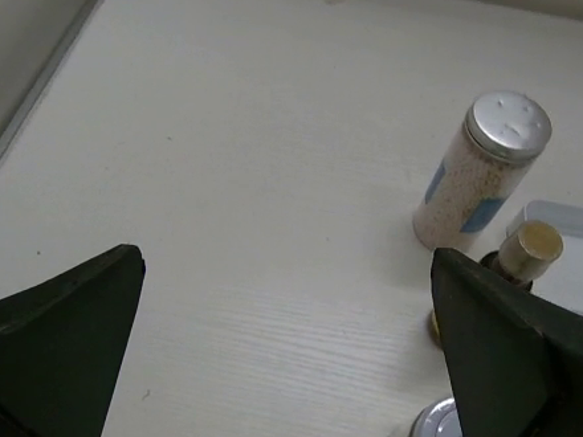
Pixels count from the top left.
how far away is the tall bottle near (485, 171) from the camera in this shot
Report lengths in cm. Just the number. 36
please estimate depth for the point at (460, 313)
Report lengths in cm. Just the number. 12
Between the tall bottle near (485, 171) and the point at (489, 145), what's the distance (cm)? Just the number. 2
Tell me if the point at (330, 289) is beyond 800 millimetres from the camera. no
